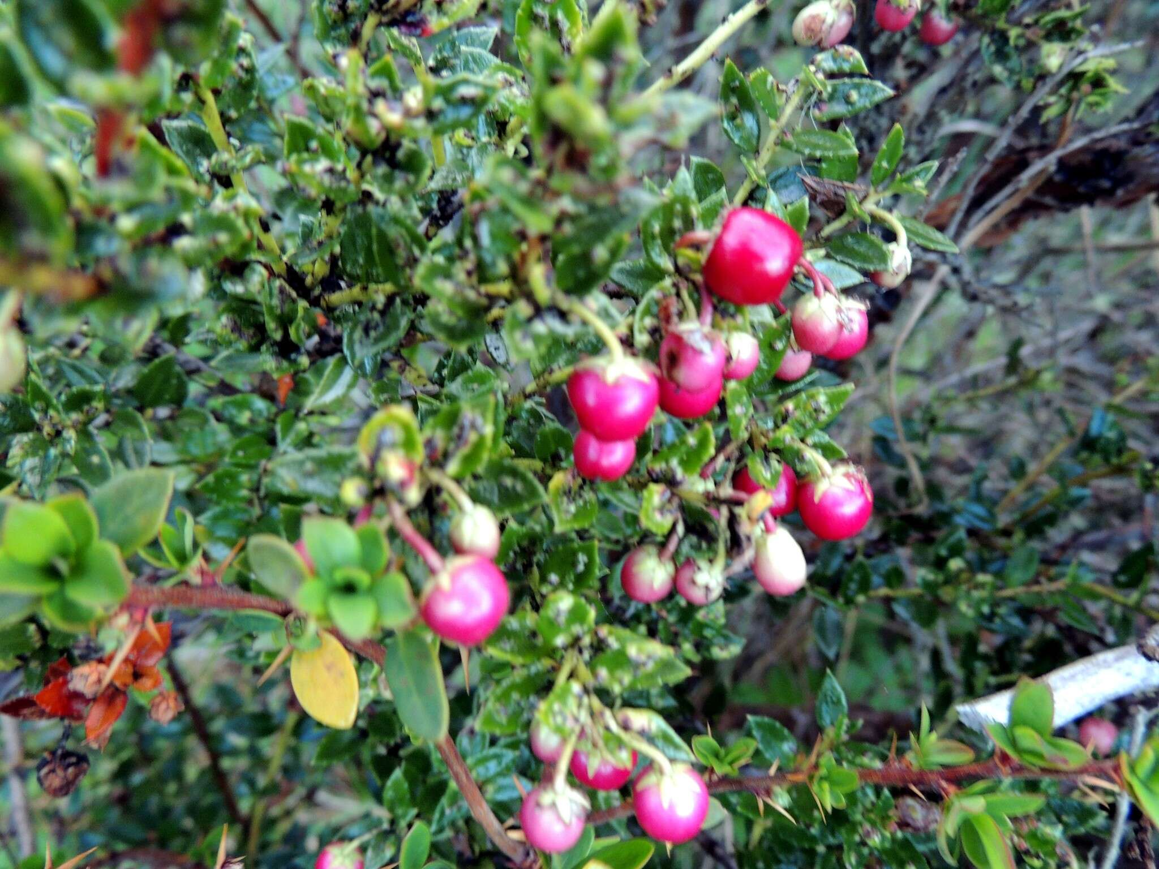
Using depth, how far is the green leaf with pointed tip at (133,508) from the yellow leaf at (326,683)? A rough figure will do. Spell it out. three centimetres
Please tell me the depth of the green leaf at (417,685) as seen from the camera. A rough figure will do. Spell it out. eleven centimetres
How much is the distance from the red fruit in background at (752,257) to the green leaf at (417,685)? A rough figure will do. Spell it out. six centimetres
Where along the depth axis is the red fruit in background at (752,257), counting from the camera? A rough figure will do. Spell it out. twelve centimetres
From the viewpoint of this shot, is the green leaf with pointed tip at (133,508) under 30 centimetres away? yes
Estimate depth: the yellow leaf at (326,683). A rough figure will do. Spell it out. thirteen centimetres
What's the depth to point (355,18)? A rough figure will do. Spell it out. fourteen centimetres
